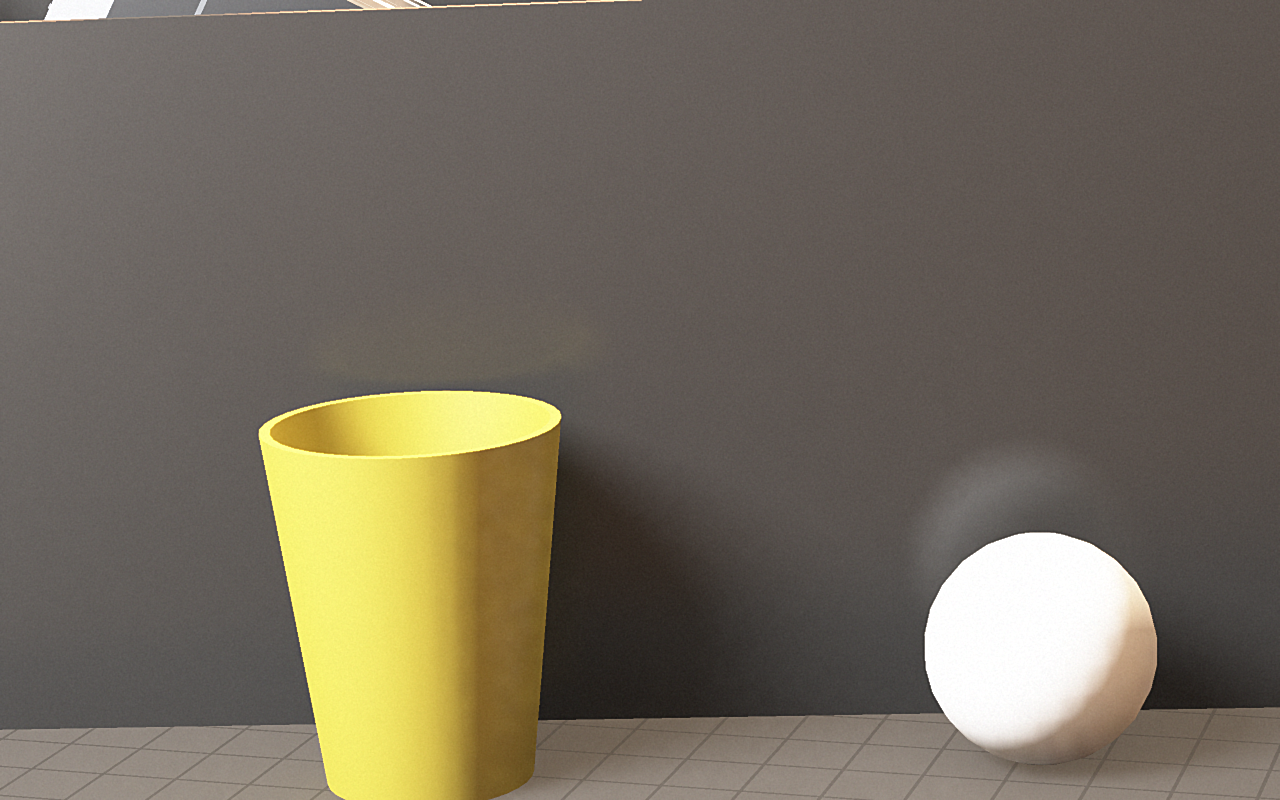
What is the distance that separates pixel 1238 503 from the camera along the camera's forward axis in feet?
3.192

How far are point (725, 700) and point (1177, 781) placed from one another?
0.147 meters

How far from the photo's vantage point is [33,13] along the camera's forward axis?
4.494 feet

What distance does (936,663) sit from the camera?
0.930m

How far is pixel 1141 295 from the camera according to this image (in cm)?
96.2

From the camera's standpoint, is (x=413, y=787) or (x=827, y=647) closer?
(x=413, y=787)

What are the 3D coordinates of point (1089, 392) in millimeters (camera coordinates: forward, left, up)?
(969, -134, 2)

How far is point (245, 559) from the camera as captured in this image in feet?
3.281

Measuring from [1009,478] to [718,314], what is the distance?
10.0cm

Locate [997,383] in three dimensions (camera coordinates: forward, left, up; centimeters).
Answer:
(97.1, -10.6, 0.5)

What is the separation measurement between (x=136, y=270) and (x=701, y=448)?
179 mm

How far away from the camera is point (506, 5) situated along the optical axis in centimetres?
95.7

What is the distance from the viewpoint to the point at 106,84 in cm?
97.1

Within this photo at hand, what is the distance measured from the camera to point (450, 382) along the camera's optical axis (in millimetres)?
983

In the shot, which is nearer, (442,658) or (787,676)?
(442,658)

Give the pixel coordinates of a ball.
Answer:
[1041, 649]

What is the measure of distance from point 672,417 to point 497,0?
0.417 metres
